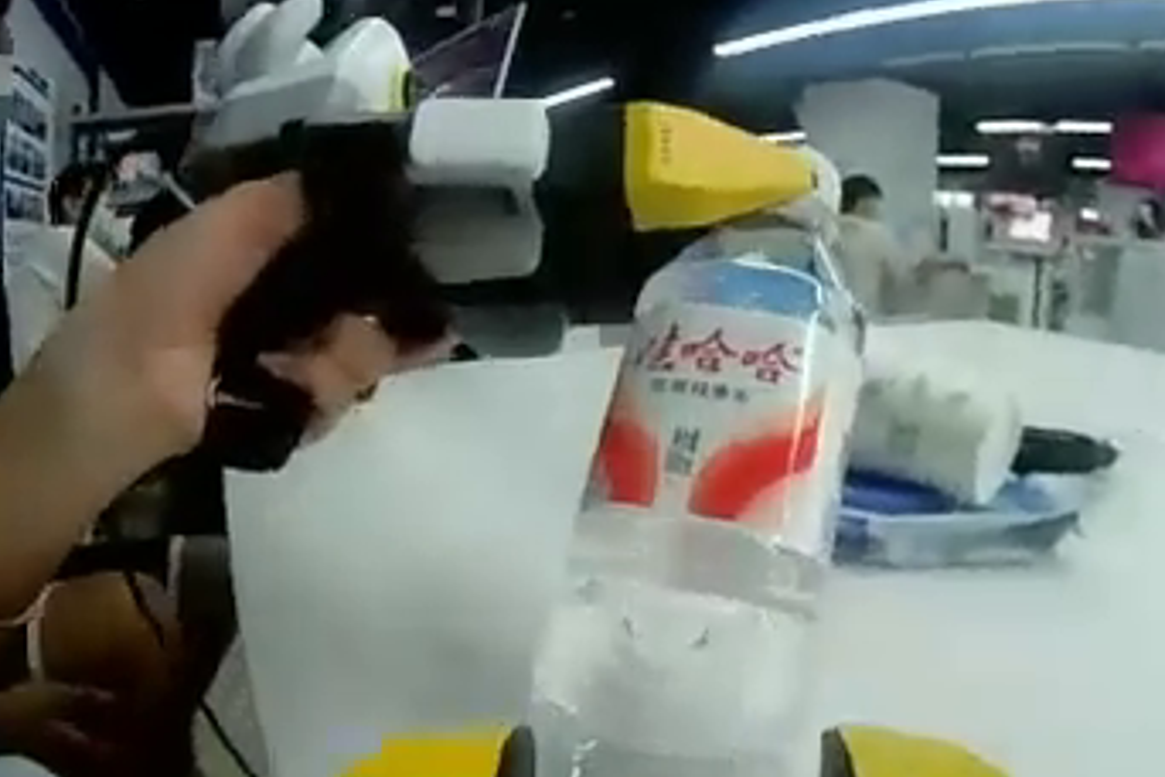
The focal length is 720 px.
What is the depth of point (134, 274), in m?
0.147
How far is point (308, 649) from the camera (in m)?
0.222
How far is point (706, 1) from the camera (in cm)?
437.1
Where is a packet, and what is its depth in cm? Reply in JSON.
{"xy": [958, 475], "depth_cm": 29.7}
